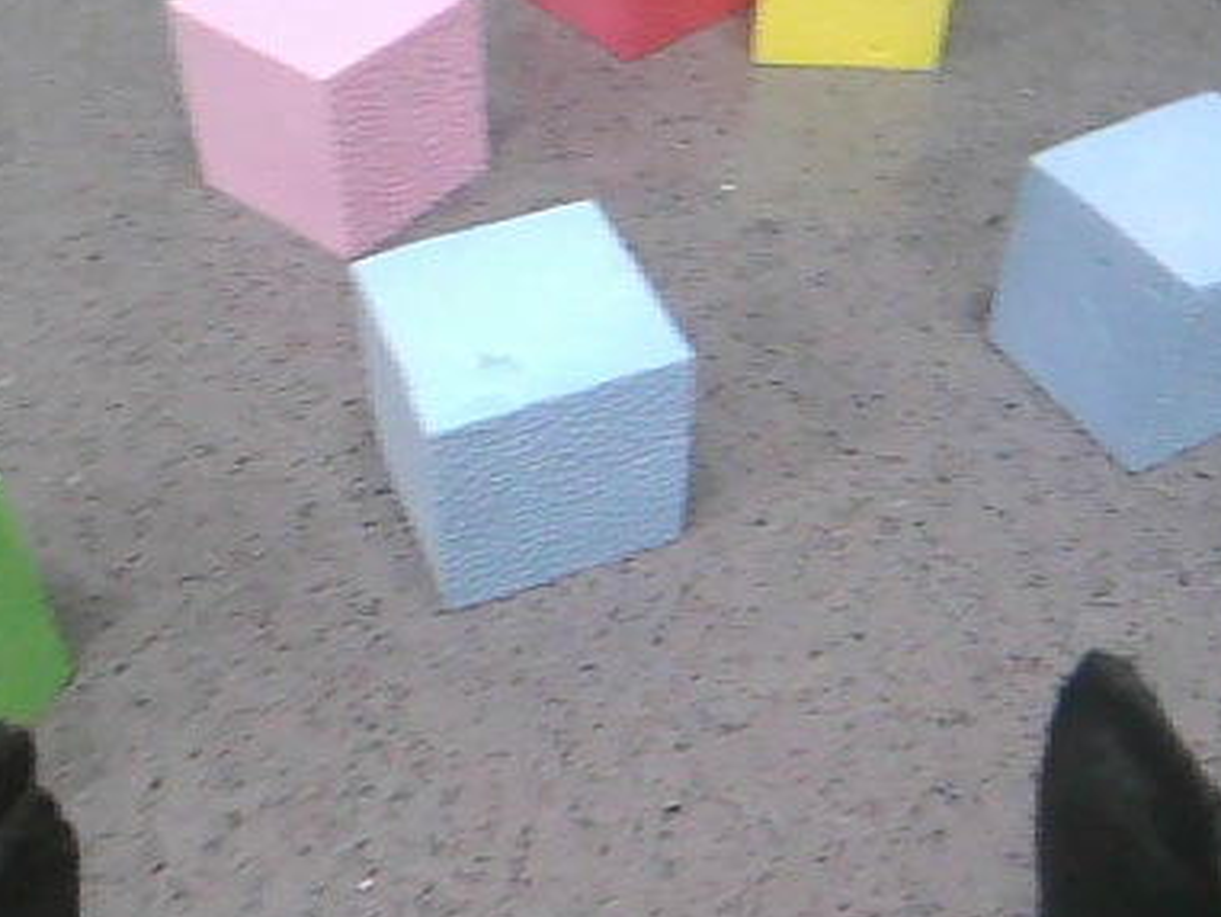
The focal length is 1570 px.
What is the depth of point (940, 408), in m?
0.407
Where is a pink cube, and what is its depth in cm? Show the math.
Location: (331, 52)
Endpoints: (191, 118), (481, 65)
Span in pixels = sqrt((481 - 191)^2 + (118 - 65)^2) = 295 px
Actual span: about 8.6 cm
Distance from the camera = focal length * actual span / span in pixels = 1570 * 8.6 / 295 = 45.8 cm
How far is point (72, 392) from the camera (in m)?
0.418
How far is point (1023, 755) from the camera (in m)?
0.334
